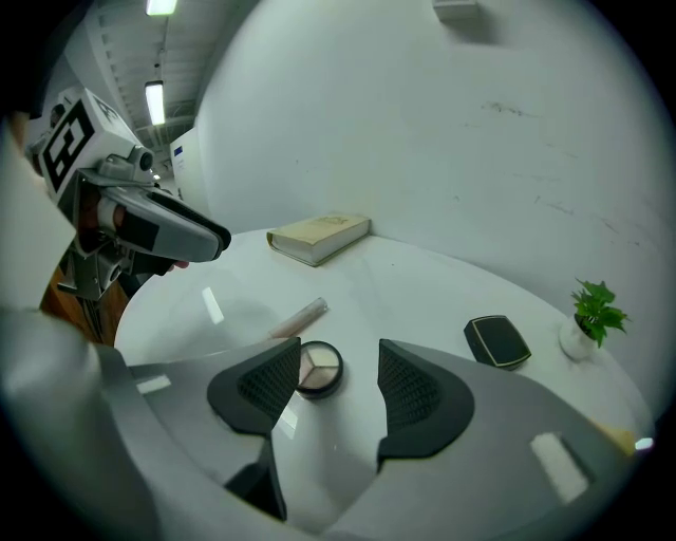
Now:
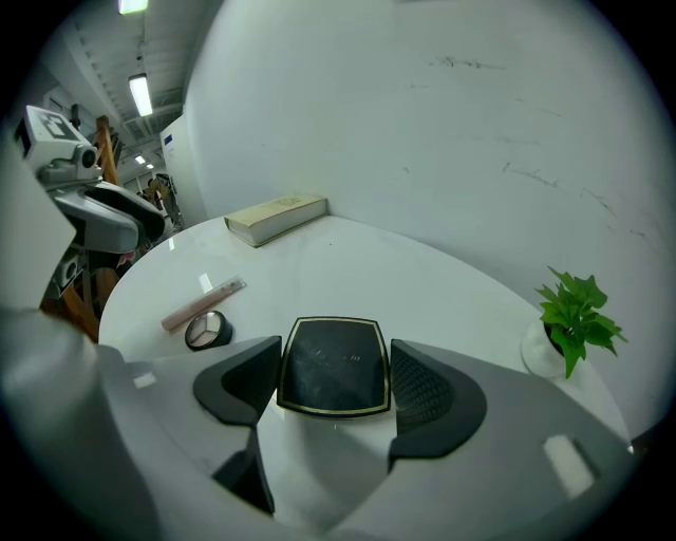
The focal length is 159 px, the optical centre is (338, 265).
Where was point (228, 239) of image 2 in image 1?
[271, 255]
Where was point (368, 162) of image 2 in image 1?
[419, 188]
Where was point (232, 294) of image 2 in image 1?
[317, 318]
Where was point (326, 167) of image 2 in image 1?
[373, 189]
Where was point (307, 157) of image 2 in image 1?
[351, 178]
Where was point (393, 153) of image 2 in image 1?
[444, 183]
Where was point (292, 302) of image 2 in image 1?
[390, 323]
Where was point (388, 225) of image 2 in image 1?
[434, 246]
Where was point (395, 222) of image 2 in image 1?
[442, 244]
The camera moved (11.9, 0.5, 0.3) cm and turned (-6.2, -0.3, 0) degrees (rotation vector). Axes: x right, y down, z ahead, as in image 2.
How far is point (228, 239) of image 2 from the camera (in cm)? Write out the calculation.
In image 1: (271, 255)
Lens distortion: too large to triangulate
Estimated depth ~ 33.5 cm
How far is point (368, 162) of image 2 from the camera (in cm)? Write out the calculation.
In image 1: (419, 188)
Lens distortion: too large to triangulate
Estimated depth ~ 28.3 cm
